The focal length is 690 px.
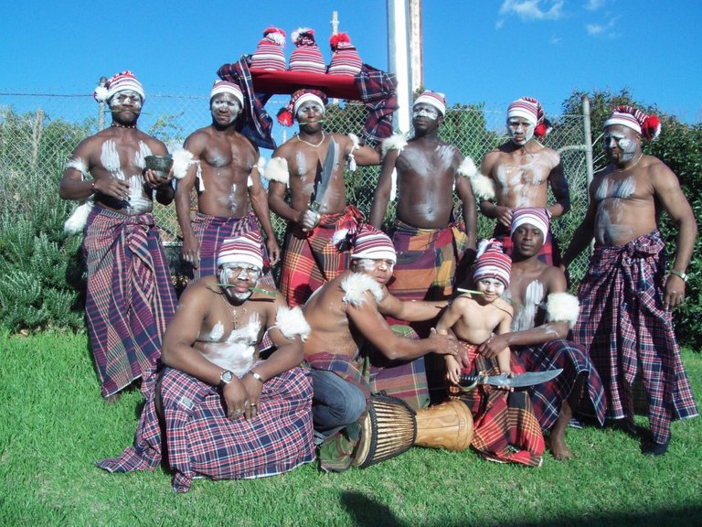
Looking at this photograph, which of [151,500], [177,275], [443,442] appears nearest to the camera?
[151,500]

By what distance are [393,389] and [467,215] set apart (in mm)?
1707

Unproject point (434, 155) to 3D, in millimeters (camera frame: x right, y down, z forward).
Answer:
(639, -820, 5270)

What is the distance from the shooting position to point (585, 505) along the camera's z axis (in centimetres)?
343

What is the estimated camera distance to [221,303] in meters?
3.84

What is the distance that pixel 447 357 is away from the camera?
412 cm

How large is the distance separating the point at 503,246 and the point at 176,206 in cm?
235

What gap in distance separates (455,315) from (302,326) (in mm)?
968

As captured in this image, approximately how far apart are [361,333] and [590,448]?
157 cm

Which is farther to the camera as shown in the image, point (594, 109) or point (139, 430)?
point (594, 109)

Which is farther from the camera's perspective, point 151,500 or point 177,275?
point 177,275

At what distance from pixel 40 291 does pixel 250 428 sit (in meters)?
3.60

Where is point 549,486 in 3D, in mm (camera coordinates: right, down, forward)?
(1043, 1168, 3619)

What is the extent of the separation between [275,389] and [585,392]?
6.51 feet

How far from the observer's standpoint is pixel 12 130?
22.3 ft

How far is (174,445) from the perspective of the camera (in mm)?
3447

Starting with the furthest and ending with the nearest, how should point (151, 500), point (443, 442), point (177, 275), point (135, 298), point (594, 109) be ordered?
point (594, 109) > point (177, 275) > point (135, 298) > point (443, 442) > point (151, 500)

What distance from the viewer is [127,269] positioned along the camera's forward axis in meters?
4.95

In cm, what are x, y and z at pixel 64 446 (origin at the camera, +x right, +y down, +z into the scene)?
(-161, 103, 388)

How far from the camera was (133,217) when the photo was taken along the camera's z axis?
499 centimetres

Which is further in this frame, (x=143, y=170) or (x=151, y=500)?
(x=143, y=170)

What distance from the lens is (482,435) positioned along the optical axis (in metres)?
4.05

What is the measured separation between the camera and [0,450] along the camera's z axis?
3.80 meters
